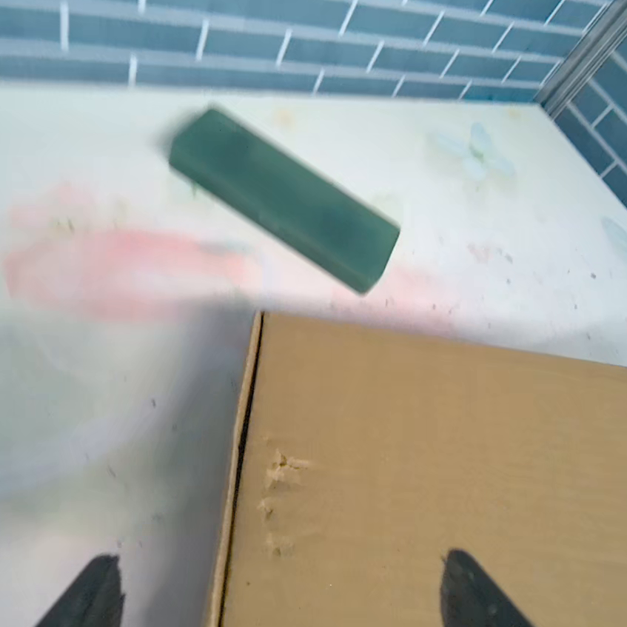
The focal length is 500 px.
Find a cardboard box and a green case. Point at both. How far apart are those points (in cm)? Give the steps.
Cardboard box: pixel (411, 447), depth ≈ 25.5 cm
Green case: pixel (313, 216), depth ≈ 41.1 cm
Difference in the image plane ≈ 13.6 cm
Depth difference = 41.1 - 25.5 = 15.6 cm
Straight-line distance = √(difference in the image plane² + depth difference²) = √(13.6² + 15.6²) = 20.7 cm
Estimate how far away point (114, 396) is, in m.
0.300
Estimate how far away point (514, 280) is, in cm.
49.6
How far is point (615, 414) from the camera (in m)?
0.283
